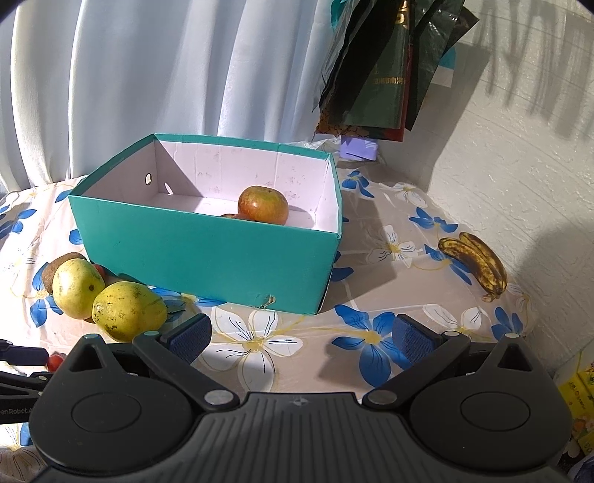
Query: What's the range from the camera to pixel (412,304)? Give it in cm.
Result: 32.8
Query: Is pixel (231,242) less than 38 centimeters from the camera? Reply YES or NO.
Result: YES.
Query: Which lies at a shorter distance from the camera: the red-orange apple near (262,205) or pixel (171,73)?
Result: red-orange apple near (262,205)
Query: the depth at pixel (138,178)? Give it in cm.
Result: 36.4
